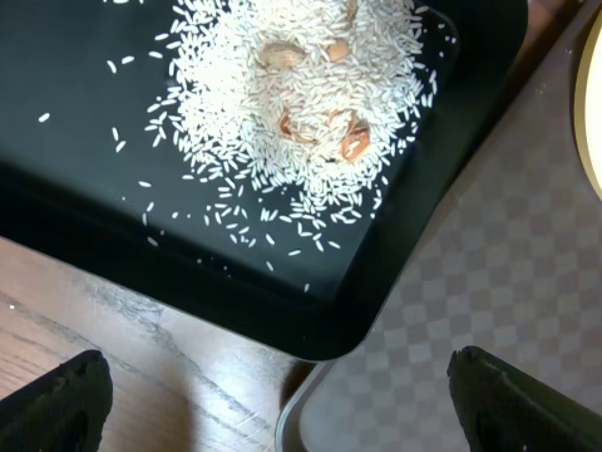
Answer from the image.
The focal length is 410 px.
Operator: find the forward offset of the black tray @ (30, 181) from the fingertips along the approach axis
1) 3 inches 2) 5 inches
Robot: 2)
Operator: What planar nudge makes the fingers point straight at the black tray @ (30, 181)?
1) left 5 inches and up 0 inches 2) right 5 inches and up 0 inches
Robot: 1)
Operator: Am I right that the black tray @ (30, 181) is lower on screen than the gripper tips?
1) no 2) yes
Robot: 1)
